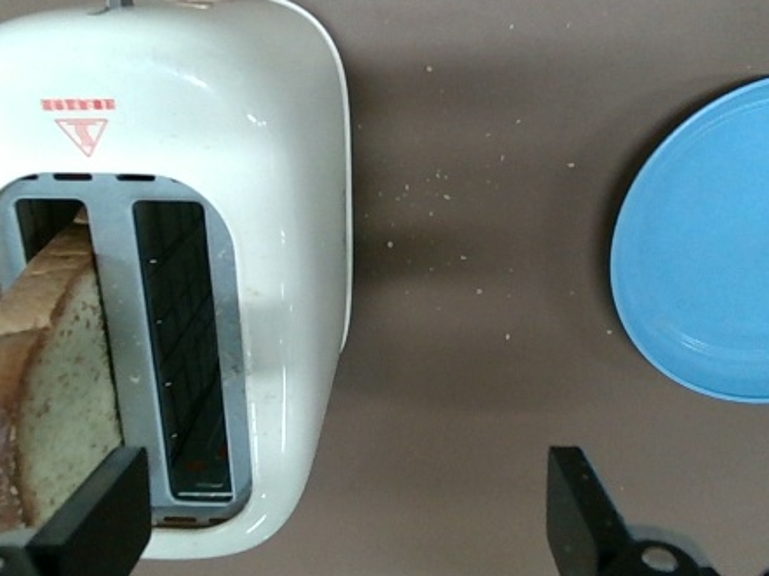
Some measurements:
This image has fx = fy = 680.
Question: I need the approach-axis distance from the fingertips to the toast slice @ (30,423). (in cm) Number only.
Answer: 3.0

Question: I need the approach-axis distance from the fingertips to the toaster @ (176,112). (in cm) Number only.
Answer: 6.0

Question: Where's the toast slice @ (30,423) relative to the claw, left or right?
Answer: left

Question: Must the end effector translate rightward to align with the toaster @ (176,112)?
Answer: Nope.

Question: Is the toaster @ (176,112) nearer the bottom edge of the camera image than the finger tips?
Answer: Nope.

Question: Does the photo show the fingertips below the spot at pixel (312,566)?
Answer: Nope.

